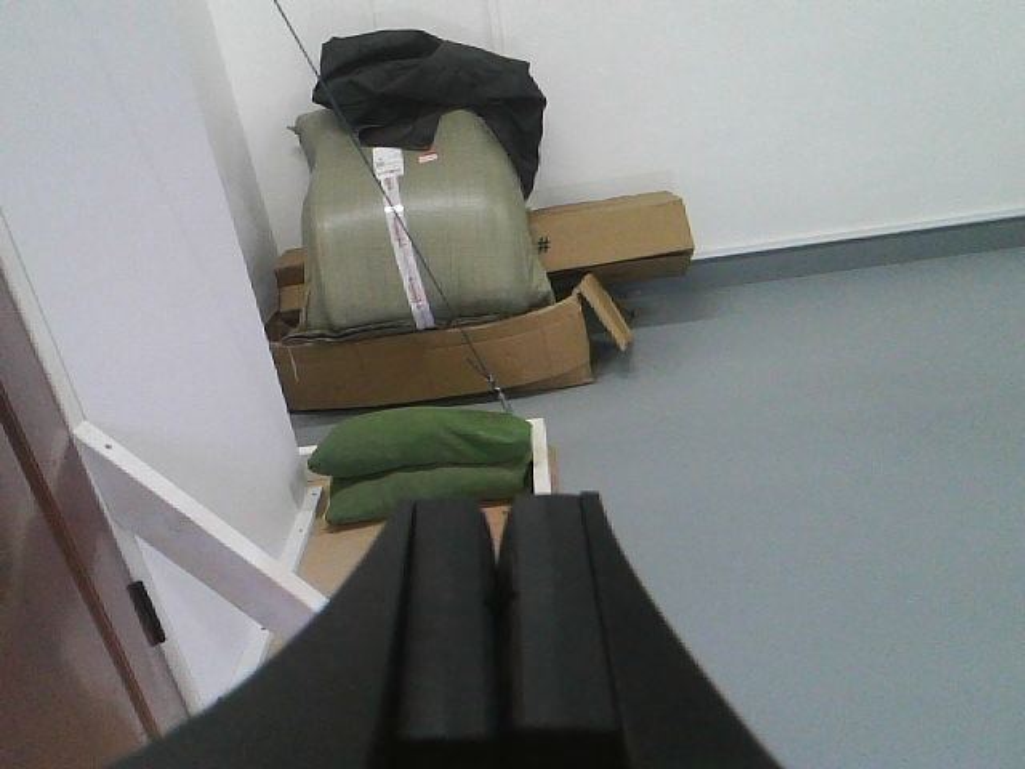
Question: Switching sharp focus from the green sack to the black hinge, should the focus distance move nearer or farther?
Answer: nearer

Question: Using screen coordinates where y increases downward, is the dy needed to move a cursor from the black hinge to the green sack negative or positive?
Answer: negative

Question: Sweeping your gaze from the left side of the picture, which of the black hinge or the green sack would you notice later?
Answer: the green sack

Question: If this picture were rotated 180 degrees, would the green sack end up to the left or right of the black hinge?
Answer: left

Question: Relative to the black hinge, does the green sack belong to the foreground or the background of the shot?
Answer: the background

